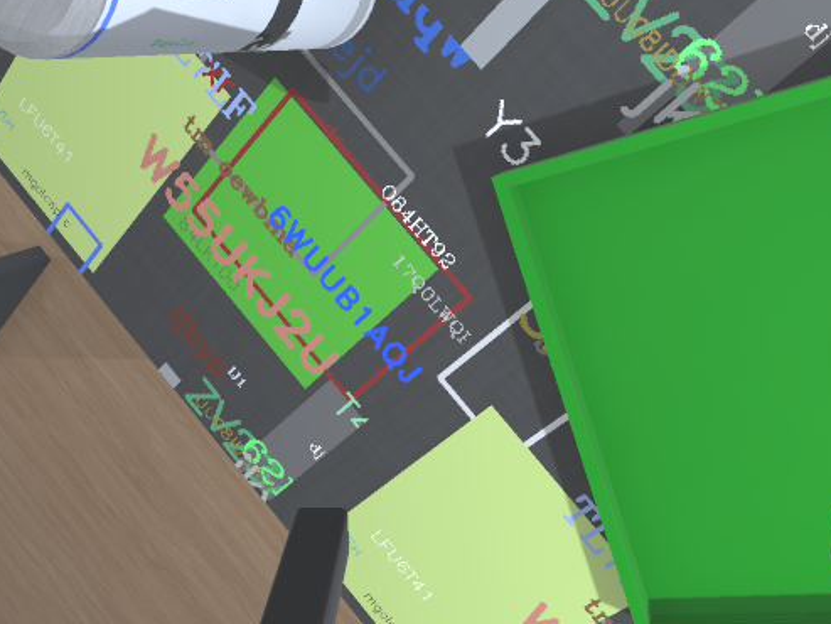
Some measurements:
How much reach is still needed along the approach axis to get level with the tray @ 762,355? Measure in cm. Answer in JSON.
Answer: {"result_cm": 10.3}
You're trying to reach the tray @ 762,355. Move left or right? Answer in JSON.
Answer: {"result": "right"}
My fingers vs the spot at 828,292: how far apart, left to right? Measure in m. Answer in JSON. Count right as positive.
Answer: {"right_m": 0.094}
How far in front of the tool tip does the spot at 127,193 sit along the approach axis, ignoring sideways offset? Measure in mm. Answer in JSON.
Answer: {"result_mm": 211}
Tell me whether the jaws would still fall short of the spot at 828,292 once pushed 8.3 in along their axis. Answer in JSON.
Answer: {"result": false}
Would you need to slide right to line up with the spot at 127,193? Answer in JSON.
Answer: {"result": false}
